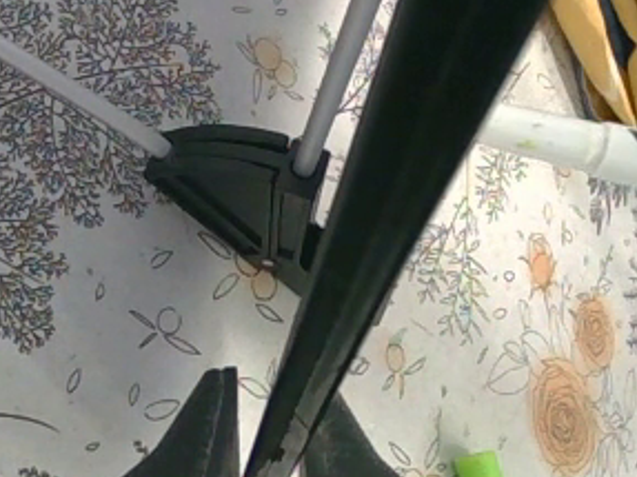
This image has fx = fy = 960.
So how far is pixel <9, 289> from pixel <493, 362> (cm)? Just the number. 16.9
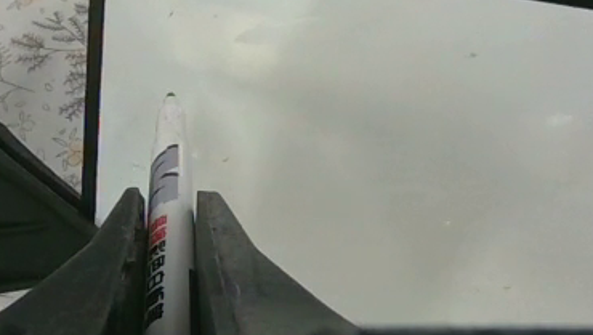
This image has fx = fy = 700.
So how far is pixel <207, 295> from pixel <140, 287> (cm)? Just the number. 1.5
